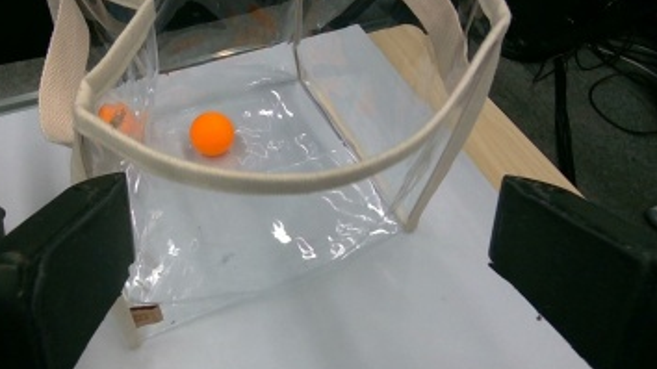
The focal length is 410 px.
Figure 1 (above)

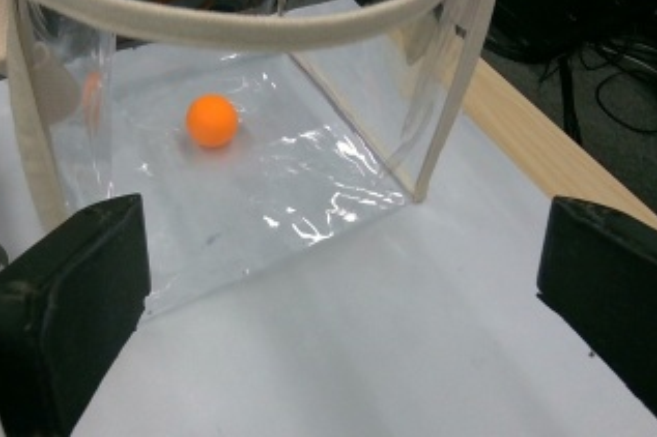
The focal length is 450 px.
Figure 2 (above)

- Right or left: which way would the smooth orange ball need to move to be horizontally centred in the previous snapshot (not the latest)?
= right
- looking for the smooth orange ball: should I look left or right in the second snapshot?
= left
